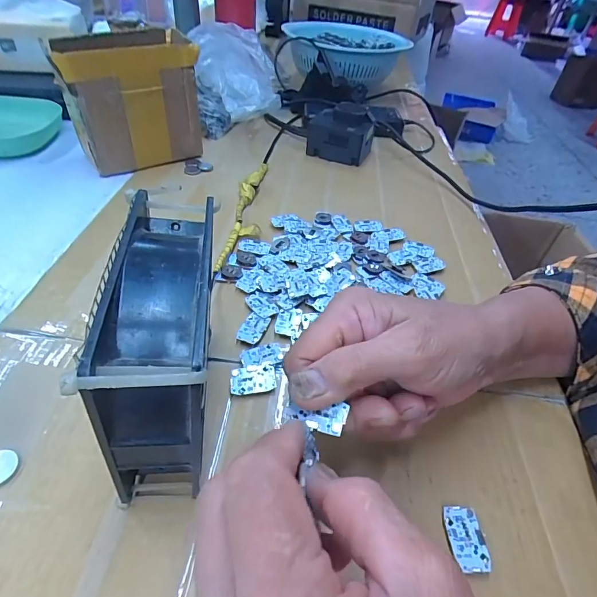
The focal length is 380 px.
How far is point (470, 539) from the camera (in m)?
0.199
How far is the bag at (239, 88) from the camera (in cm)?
52.1
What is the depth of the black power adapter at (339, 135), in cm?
51.8
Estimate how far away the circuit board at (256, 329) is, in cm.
29.0
